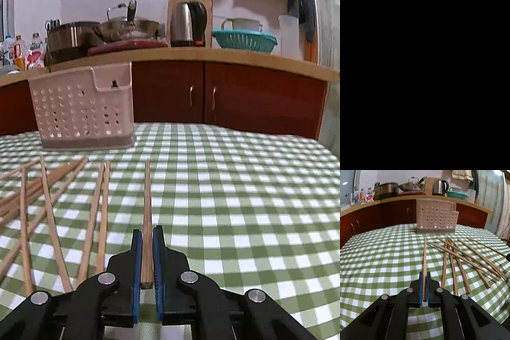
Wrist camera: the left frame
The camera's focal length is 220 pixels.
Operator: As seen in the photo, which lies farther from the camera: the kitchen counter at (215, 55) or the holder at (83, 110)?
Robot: The kitchen counter
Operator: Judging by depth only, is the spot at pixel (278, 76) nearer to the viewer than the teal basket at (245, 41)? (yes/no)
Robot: Yes
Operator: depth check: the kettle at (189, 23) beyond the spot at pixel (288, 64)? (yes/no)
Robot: Yes
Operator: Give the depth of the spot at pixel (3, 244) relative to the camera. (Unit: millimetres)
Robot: Approximately 159 millimetres
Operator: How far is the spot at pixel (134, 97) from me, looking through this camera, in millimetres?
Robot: Approximately 736 millimetres
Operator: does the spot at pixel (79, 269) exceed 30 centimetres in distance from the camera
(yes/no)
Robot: No
